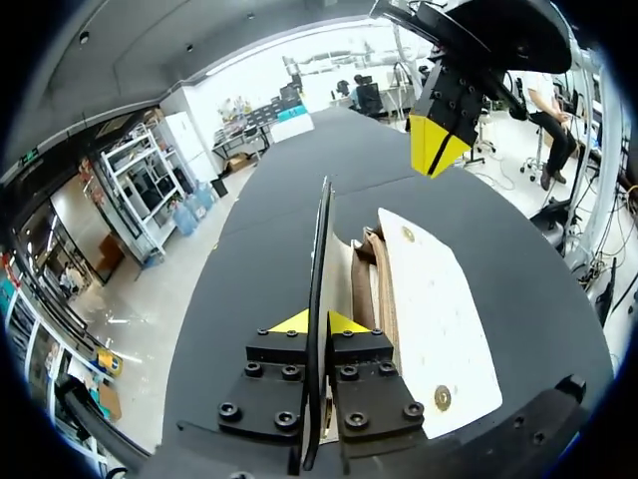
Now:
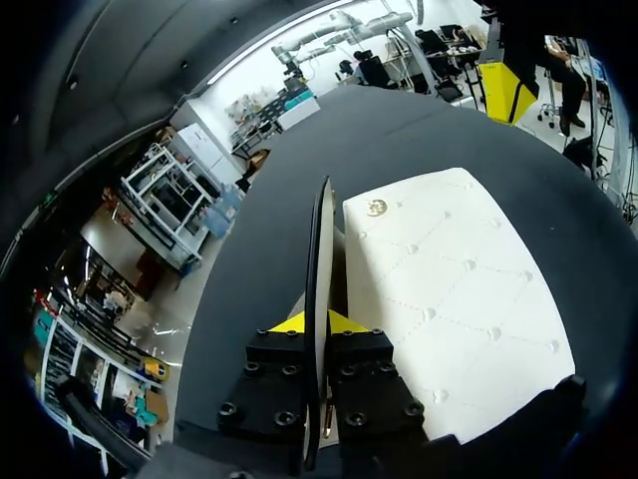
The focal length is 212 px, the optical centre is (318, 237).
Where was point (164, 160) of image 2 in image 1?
[146, 143]
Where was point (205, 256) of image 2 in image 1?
[169, 252]
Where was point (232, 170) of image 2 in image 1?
[209, 168]
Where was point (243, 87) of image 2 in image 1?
[239, 85]
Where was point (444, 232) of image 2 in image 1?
[451, 307]
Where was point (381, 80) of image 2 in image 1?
[374, 107]
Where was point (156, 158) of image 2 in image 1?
[138, 139]
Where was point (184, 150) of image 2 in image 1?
[168, 137]
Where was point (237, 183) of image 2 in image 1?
[212, 182]
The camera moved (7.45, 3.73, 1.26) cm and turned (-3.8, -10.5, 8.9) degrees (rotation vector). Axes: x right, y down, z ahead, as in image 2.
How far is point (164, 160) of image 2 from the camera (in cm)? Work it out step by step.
In image 1: (146, 143)
Lens distortion: too large to triangulate
Estimated depth: about 337.6 cm
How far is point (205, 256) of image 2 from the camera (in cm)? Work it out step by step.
In image 1: (169, 252)
Lens distortion: too large to triangulate
Estimated depth: about 316.6 cm
